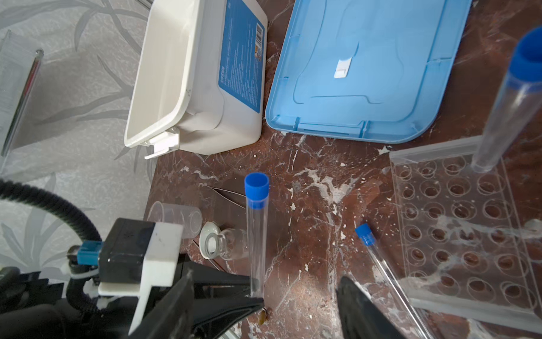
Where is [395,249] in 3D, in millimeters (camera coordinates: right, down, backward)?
(135, 82, -225)

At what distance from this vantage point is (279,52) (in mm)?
405

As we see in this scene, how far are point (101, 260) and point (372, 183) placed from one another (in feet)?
0.87

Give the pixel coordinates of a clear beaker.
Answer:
[175,218]

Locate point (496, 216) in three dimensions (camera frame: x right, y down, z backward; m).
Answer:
(0.196, 0.038, -0.184)

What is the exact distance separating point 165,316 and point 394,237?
235 millimetres

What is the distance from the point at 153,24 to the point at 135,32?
0.34m

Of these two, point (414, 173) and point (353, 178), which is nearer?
point (414, 173)

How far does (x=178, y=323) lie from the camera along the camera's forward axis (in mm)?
82

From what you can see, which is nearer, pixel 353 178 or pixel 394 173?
pixel 394 173

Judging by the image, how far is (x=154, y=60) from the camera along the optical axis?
432mm

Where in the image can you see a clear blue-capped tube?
(256, 237)

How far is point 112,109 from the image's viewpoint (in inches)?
25.36

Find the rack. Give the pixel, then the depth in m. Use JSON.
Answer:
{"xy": [467, 231], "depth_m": 0.193}

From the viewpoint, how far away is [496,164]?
0.619ft

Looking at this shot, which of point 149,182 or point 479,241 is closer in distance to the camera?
point 479,241

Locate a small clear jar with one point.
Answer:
(231, 245)

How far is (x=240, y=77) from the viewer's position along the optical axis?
344mm

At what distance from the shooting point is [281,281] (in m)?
0.30

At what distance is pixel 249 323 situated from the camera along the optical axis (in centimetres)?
32.5

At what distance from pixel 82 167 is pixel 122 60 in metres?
0.35
